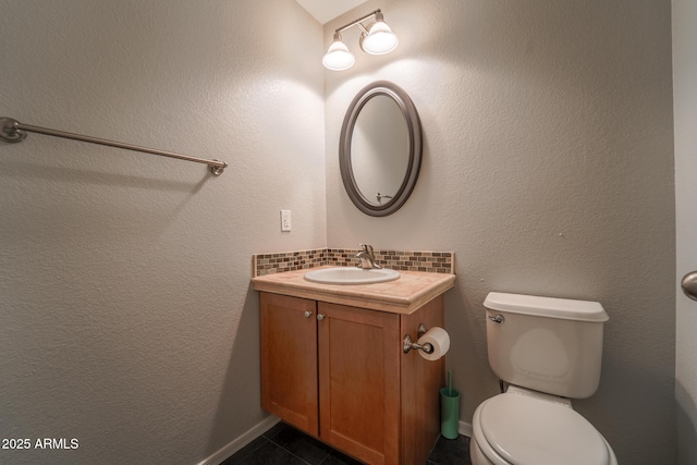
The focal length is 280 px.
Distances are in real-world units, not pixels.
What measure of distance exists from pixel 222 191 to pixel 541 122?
1467mm

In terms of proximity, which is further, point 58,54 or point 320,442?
point 320,442

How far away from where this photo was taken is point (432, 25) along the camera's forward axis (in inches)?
57.7

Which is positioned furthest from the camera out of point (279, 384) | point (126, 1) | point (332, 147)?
point (332, 147)

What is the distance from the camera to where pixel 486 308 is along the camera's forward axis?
122 cm

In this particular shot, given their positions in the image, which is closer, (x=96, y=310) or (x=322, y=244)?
(x=96, y=310)

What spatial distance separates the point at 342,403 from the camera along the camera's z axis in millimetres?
1137

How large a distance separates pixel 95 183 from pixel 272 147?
791 millimetres

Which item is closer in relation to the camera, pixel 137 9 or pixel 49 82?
pixel 49 82

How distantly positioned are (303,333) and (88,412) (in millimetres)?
738

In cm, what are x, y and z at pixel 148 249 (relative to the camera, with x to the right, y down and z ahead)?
(-75, 7, 104)

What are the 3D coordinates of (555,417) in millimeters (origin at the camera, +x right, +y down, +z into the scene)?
(666, 594, 890)

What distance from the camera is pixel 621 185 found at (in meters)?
1.09

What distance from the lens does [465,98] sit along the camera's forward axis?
4.56 feet

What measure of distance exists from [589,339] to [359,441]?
94cm

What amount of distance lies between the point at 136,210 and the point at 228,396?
36.0 inches

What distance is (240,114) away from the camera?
4.44 feet

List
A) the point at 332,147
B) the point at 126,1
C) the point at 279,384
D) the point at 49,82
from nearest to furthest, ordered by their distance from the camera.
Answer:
1. the point at 49,82
2. the point at 126,1
3. the point at 279,384
4. the point at 332,147

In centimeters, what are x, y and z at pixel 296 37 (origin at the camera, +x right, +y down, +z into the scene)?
(-31, -117, 166)

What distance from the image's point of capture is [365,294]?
103 centimetres

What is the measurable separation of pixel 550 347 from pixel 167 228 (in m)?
1.55

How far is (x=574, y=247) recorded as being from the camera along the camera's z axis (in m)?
1.17

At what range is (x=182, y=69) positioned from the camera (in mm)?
1145
